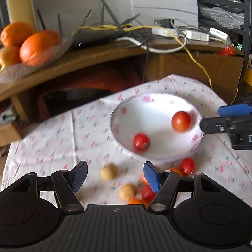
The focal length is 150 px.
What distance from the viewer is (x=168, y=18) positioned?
0.56 metres

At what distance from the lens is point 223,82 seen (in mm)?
469

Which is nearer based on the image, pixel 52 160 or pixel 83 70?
pixel 52 160

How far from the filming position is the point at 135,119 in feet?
1.02

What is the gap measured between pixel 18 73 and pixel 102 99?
0.740 ft

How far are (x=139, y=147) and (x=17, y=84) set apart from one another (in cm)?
28.8

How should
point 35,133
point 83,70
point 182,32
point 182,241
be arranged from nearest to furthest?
point 182,241 → point 35,133 → point 83,70 → point 182,32

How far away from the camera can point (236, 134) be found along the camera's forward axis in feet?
0.32

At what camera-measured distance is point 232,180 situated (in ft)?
0.63

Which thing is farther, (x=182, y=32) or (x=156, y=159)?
(x=182, y=32)

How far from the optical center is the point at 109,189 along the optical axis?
0.699 ft

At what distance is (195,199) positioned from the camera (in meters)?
0.06

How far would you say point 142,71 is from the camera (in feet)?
1.79

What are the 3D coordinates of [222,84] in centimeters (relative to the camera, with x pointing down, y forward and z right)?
(-17.1, 47.4, 39.3)

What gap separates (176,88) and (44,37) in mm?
353

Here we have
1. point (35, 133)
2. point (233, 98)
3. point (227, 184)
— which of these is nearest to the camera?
point (227, 184)

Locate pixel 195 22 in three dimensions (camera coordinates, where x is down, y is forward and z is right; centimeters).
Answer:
(-59.2, 59.5, 40.6)

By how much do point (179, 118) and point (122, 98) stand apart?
0.17m

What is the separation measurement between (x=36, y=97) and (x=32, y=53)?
17.4cm

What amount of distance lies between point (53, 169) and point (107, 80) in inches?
11.07

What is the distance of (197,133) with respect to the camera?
246 millimetres

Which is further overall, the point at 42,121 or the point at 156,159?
the point at 42,121

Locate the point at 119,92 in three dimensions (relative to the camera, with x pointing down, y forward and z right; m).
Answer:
(-0.089, 0.381, -0.016)
